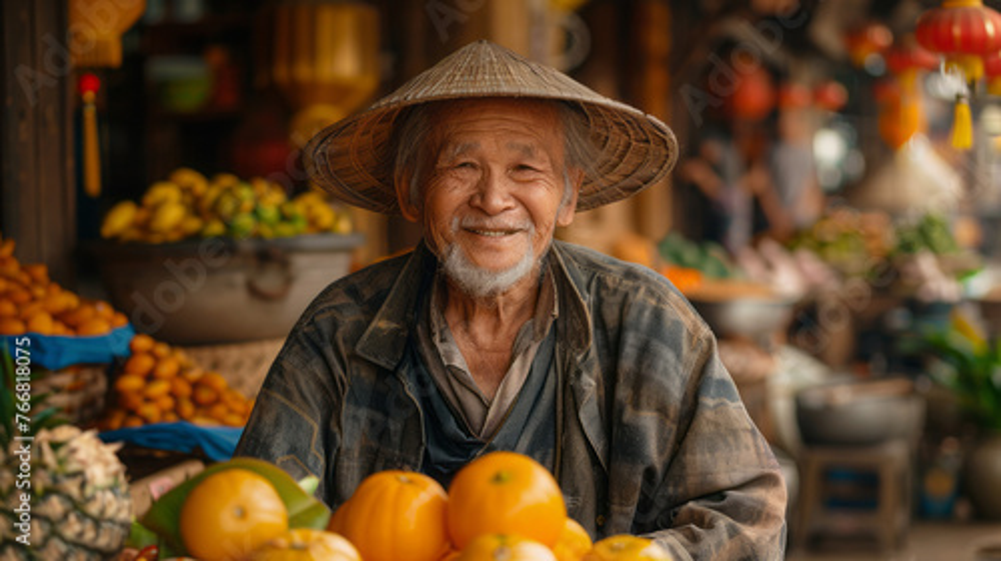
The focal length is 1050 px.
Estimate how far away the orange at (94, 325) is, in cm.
269.5
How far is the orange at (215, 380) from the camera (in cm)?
286.3
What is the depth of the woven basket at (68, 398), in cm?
264.3
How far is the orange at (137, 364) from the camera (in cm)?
278.9
